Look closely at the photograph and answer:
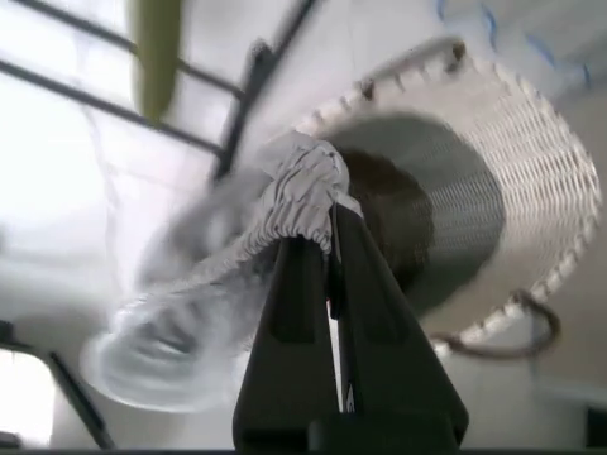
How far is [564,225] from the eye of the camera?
59.8cm

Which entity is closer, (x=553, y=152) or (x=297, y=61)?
(x=553, y=152)

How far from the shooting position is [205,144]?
32.66 inches

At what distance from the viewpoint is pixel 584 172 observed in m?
0.60

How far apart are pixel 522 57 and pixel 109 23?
1122 millimetres

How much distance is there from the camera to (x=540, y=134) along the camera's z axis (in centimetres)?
59.6

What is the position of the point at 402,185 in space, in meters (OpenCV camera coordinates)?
(0.198, -0.086, 0.831)

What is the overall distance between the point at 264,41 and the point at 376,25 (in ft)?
1.03

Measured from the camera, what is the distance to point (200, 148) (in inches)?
32.52

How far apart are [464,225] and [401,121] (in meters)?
0.24

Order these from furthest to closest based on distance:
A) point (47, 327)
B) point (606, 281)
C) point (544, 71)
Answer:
point (544, 71) → point (606, 281) → point (47, 327)

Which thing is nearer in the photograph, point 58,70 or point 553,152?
point 553,152

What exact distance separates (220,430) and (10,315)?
16.65 inches

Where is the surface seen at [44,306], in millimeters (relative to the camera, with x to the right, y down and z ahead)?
(-450, 137, 691)

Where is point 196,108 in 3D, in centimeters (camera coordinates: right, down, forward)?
(-22.2, -24.8, 83.7)

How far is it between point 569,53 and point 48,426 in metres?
1.52

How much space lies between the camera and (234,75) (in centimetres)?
87.9

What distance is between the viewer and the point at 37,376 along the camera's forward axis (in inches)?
18.14

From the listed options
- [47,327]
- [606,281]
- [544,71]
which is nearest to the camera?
[47,327]

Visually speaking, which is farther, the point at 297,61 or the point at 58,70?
the point at 297,61

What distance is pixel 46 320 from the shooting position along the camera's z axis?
0.69 m

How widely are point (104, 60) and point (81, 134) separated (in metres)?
0.16

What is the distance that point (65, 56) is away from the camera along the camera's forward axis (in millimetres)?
764
